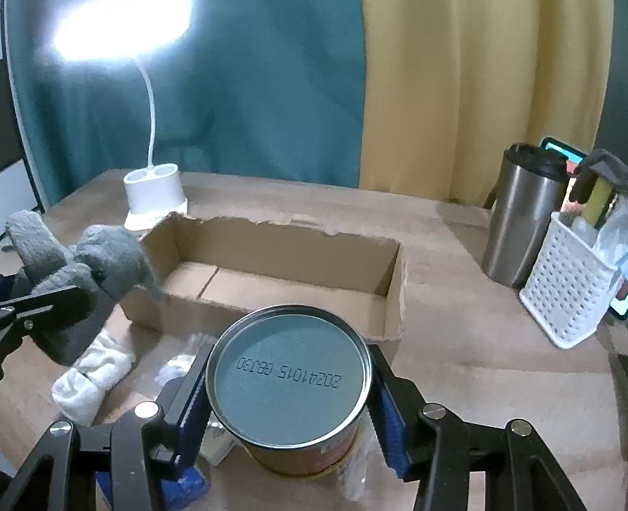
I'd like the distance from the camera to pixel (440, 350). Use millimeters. 268 mm
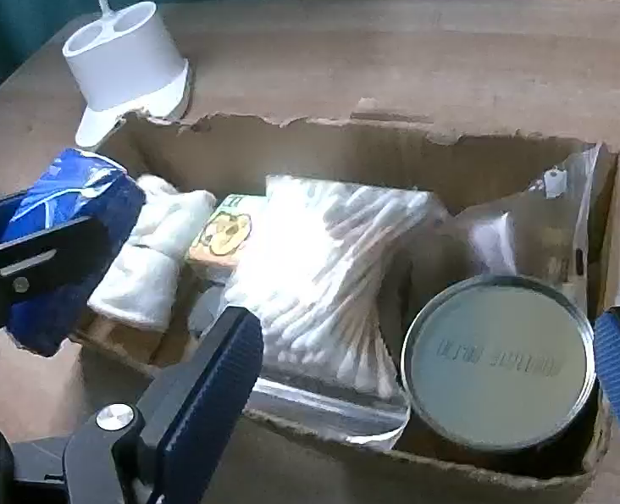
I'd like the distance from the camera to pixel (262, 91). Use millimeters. 376 mm
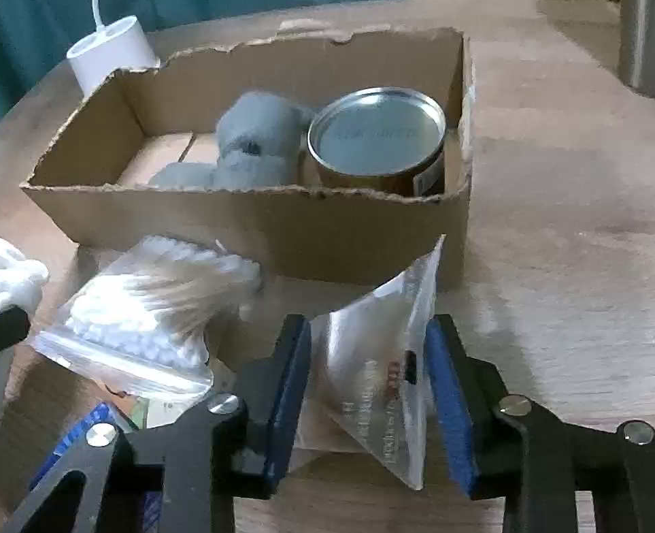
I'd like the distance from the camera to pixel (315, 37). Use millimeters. 213 mm
